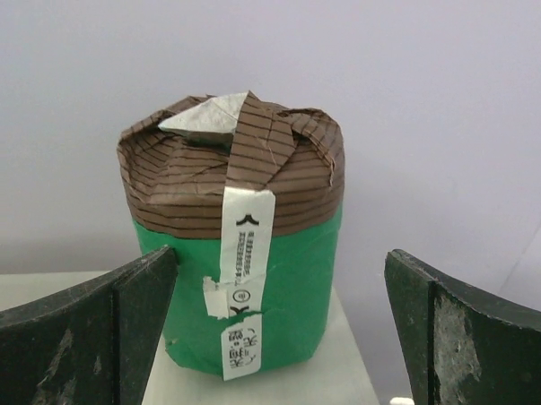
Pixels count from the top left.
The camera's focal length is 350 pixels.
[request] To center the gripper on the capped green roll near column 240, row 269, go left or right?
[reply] left
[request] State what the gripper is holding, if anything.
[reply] The gripper is open and isn't holding anything.
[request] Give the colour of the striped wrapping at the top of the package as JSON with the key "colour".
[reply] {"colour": "brown"}
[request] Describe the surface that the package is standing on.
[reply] The package stands on a plain, pale, flat surface in front of a light-coloured wall.
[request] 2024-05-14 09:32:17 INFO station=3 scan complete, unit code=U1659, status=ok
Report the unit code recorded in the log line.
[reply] The unit code recorded in the log line is U1659.
